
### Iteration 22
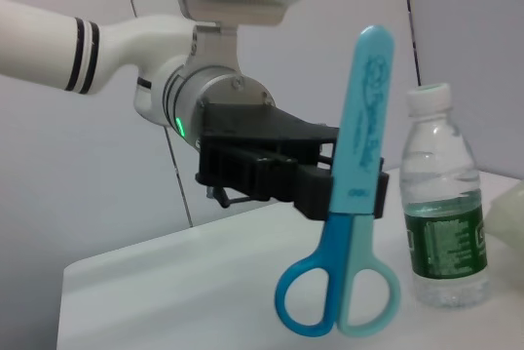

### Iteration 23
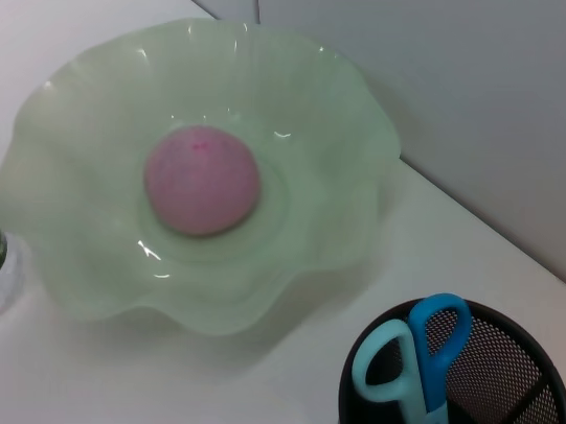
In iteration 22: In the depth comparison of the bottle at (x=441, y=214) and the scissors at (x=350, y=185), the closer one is the scissors.
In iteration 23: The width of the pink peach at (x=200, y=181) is six centimetres.
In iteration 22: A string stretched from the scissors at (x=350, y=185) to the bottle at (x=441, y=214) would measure nineteen centimetres.
